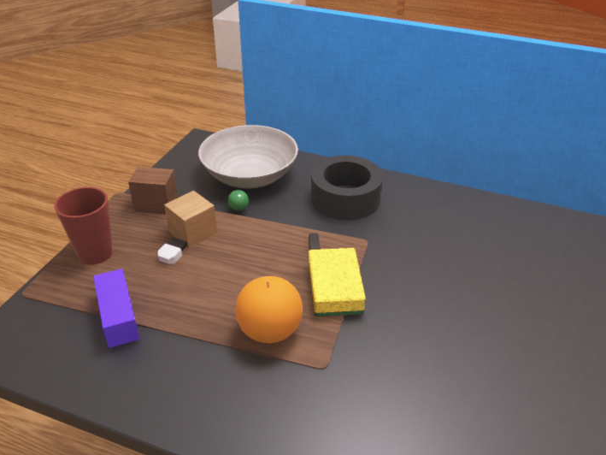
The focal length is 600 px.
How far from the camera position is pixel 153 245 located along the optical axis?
34.85 inches

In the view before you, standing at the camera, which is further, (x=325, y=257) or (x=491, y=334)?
(x=325, y=257)

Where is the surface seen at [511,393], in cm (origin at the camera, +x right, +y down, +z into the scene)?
(24.1, 19.2, 68.8)

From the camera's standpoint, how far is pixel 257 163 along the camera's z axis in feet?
3.463

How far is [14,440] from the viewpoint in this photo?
1337mm

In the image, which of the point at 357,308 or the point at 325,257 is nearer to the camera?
the point at 357,308

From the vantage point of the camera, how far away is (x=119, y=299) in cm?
74.9

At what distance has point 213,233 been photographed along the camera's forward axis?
90.3 cm

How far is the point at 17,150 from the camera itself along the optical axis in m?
2.274

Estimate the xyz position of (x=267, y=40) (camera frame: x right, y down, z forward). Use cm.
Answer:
(-7.6, -39.6, 125.9)

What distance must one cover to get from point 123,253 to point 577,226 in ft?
2.281

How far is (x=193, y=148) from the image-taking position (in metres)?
1.102

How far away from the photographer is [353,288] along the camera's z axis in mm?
775

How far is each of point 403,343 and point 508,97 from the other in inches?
24.33

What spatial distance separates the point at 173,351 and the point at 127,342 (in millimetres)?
58

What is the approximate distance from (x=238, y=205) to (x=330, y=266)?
0.672ft

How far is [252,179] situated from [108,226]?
23.3 cm

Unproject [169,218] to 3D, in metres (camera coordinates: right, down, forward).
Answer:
(-0.198, -0.013, 0.885)

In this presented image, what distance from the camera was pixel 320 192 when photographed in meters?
0.927

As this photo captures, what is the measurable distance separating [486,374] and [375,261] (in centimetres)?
22.9
